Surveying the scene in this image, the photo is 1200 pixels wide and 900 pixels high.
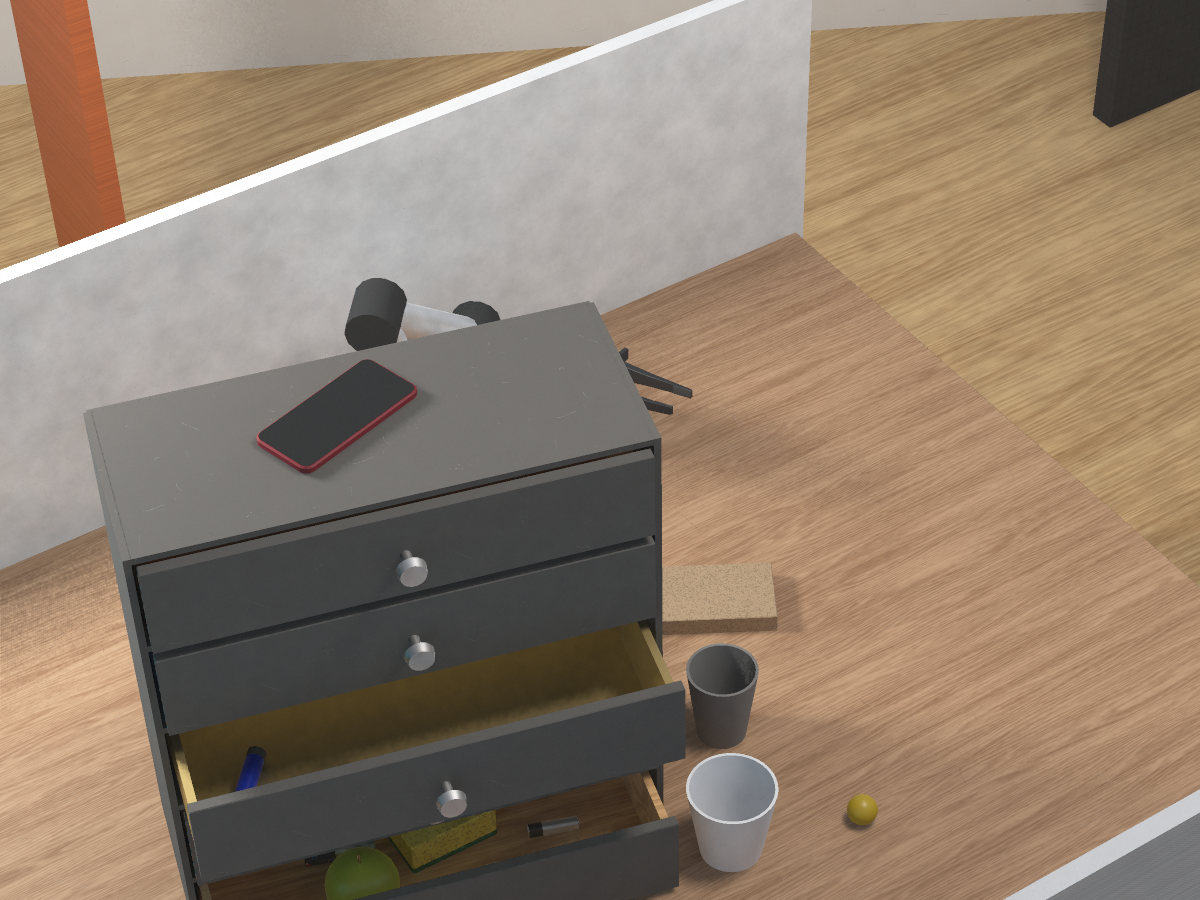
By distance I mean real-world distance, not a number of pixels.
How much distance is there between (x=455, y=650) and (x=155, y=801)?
1.617ft

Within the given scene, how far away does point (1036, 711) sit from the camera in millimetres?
2805

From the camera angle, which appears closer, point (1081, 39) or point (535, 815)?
point (535, 815)

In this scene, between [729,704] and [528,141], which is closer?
[729,704]

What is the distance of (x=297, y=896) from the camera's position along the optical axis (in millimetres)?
2634

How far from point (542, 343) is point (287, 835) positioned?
0.494 m

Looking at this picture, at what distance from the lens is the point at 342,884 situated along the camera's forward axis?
2569mm

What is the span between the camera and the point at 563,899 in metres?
2.592

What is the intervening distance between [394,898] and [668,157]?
1066mm

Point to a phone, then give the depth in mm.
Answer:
(336, 416), 2351 mm

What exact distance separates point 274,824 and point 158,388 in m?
0.748

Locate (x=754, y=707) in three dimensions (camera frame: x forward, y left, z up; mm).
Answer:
(2817, -162, -270)

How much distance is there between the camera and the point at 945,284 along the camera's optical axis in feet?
15.478

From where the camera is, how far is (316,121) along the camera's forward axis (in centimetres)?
511.5

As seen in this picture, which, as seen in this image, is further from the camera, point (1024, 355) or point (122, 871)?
point (1024, 355)

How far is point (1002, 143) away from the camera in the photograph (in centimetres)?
502.0

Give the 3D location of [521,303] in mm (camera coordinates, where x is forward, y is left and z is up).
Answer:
(3205, 94, 175)

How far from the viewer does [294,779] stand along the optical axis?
234.5 centimetres

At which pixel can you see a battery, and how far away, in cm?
(553, 826), 267.5 cm
